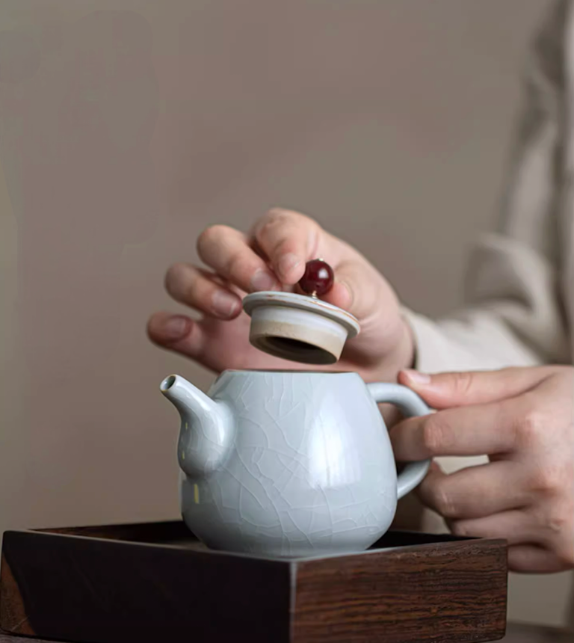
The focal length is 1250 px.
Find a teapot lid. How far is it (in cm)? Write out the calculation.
Location: (298, 325)
Opposite edges: (244, 310), (355, 336)
Apparent span = sqrt((355 - 244)^2 + (336 - 310)^2) = 114 px
True span ≈ 5.5 cm
Depth = focal length * true span / apparent span = 1250 * 5.5 / 114 = 60.3 cm
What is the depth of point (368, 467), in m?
0.589
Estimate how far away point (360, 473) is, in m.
0.583
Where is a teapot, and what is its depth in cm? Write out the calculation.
Location: (290, 460)
Opposite edges: (178, 453), (427, 469)
Apparent span = sqrt((427 - 178)^2 + (469 - 453)^2) = 250 px
True span ≈ 11.6 cm
Depth = focal length * true span / apparent span = 1250 * 11.6 / 250 = 58.0 cm
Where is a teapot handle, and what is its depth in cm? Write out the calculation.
Location: (410, 410)
Opposite edges: (394, 385), (413, 488)
Apparent span = sqrt((413 - 394)^2 + (488 - 385)^2) = 105 px
True span ≈ 5.6 cm
Depth = focal length * true span / apparent span = 1250 * 5.6 / 105 = 66.7 cm
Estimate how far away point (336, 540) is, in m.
0.577
